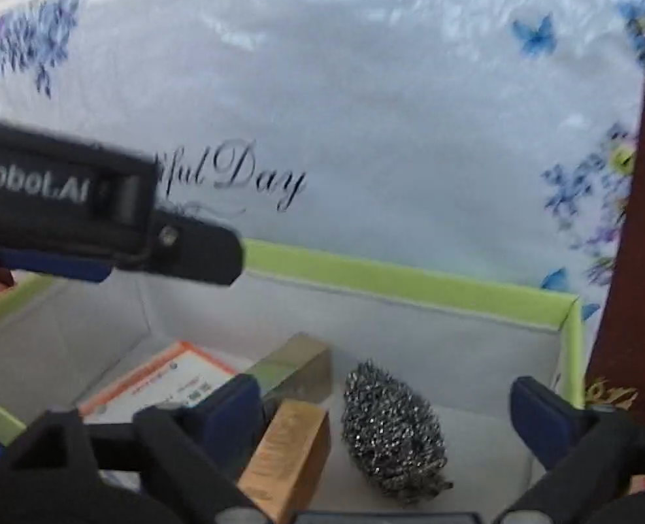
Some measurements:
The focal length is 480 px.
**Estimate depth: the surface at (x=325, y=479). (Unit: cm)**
23.2

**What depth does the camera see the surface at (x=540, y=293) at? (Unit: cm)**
21.2

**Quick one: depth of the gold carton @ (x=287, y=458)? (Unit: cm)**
21.0

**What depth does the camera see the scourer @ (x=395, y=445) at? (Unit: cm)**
21.1

